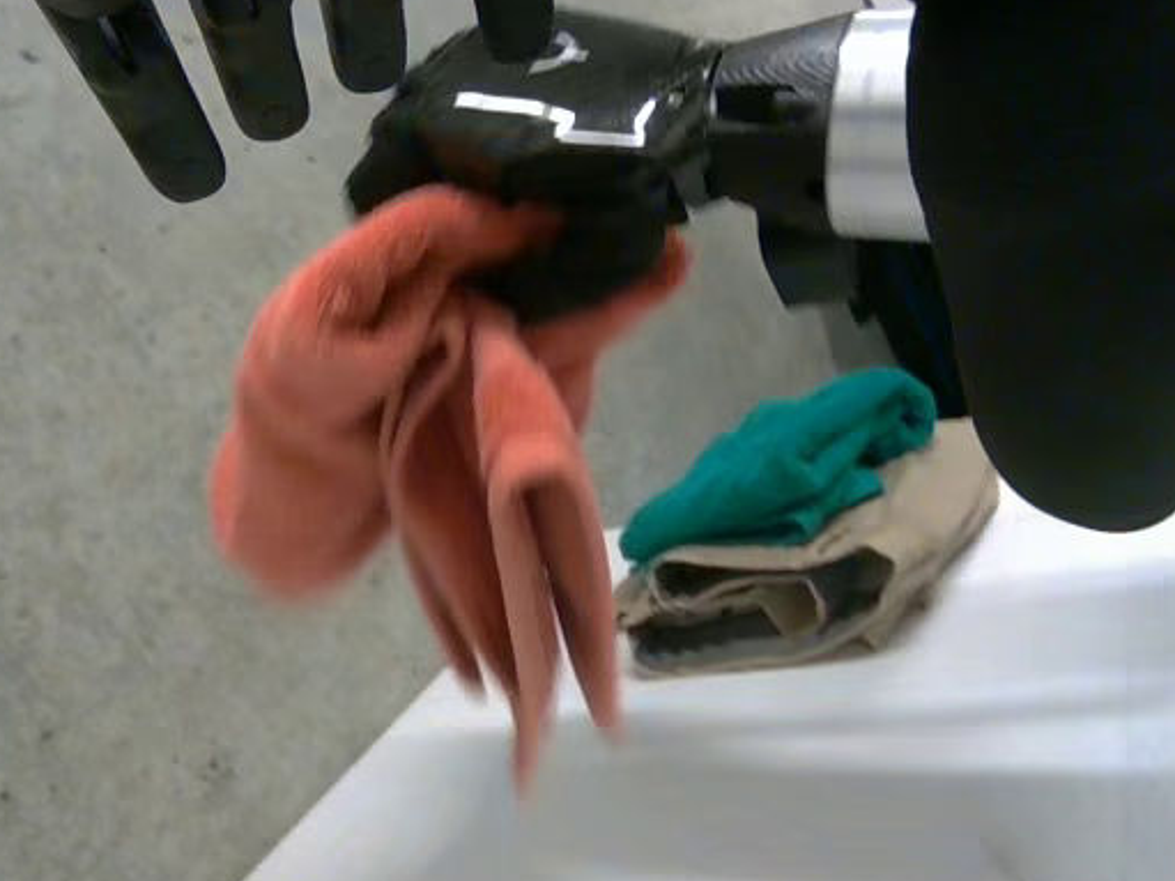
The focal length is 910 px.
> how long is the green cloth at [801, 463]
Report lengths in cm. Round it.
It measures roughly 21 centimeters.
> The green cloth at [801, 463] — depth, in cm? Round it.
Maybe 55 centimeters.
